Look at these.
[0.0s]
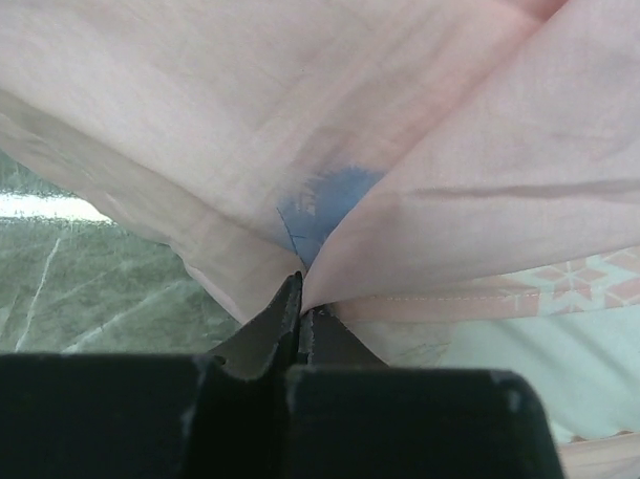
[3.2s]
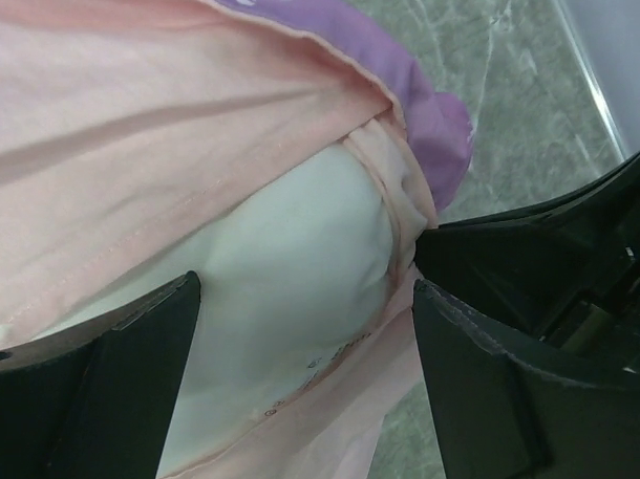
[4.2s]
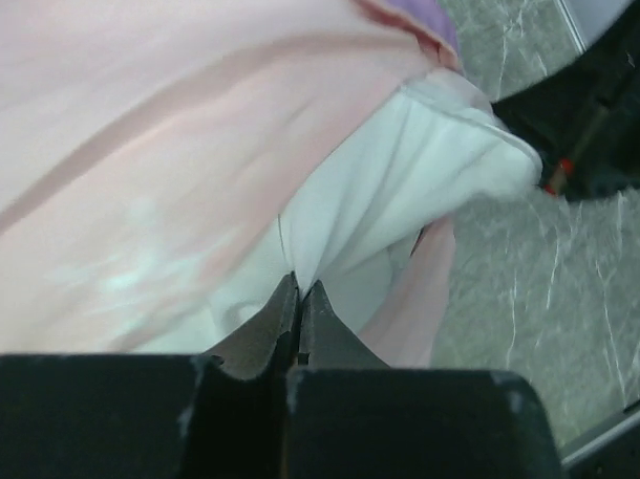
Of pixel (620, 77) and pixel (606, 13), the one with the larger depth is pixel (606, 13).
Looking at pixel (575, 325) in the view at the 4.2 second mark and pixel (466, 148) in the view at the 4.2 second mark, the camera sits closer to pixel (466, 148) in the view at the 4.2 second mark.
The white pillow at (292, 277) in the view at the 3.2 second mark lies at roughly 15.7 cm from the camera.
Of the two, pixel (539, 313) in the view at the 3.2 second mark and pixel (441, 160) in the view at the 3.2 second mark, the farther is pixel (441, 160) in the view at the 3.2 second mark.
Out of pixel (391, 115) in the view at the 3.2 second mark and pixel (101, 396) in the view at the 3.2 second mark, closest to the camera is pixel (101, 396) in the view at the 3.2 second mark.
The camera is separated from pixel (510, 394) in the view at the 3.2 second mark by 7.2 cm.
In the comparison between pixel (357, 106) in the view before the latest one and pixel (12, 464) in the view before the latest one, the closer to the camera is pixel (12, 464) in the view before the latest one.
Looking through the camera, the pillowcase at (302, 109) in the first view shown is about 16.0 cm away.
